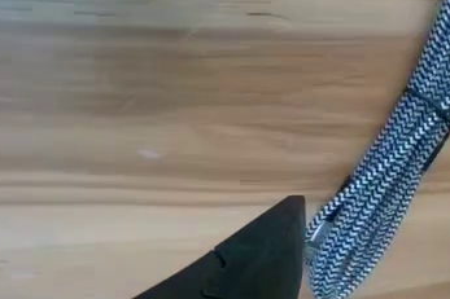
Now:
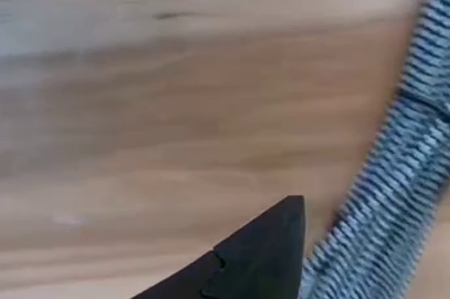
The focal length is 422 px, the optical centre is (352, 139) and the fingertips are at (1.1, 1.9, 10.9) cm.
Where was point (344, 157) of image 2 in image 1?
[360, 133]
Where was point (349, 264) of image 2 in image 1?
[352, 217]
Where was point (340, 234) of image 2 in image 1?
[348, 194]
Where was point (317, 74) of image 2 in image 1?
[350, 70]
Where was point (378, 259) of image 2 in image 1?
[374, 214]
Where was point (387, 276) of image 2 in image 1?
[377, 229]
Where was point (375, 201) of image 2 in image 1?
[377, 170]
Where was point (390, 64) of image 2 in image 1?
[402, 70]
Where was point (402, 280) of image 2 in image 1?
[386, 236]
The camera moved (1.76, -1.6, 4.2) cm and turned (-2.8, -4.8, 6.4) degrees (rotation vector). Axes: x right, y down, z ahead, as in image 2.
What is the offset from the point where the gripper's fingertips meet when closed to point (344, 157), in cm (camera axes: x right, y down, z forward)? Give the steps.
In image 1: (360, 133)
Lens distortion: small
With the camera's turn undone = (360, 133) rotated by (2.8, 4.8, -6.4) degrees = (394, 109)
Shift in x = 394 - 344 = 50 px
Pixels from centre = 394 - 352 = 42 px
Depth = (focal length * move right - pixels from centre * move ahead) / shift = (422 * 1.76 - 42 * 4.2) / 50 = (742.72 - 176.4) / 50 = 566.32 / 50 = 11.3 cm
Right of the camera = (x - centre x) * depth / focal length = (344 - 352) * 11.3 / 422 = -0.2 cm
Down from the camera = (y - centre y) * depth / focal length = (157 - 139) * 11.3 / 422 = 0.5 cm
From the fingertips = (right, down, depth) - fingertips = (-0.2, 0.5, 11.3) - (1.1, 1.9, 10.9) = (-1.3, -1.4, 0.4) cm
Would closing now pinch that exact spot? maybe
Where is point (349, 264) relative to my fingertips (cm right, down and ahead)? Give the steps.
In image 1: (352, 217)
Lens distortion: small
With the camera's turn undone = (352, 217) rotated by (2.8, 4.8, -6.4) degrees = (395, 194)
Shift in y = 194 - 264 = -70 px
Pixels from centre = 194 - 139 = 55 px
Depth = (focal length * move down - pixels from centre * move ahead) / shift = (422 * (-1.6) - 55 * 4.2) / (-70) = (-675.2 - 231) / (-70) = -906.2 / (-70) = 12.9 cm
Right of the camera = (x - centre x) * depth / focal length = (349 - 352) * 12.9 / 422 = -0.1 cm
Down from the camera = (y - centre y) * depth / focal length = (264 - 139) * 12.9 / 422 = 3.8 cm
From the fingertips = (right, down, depth) - fingertips = (-0.1, 3.8, 12.9) - (1.1, 1.9, 10.9) = (-1.2, 1.9, 2.0) cm
Would closing now pinch that exact spot? no
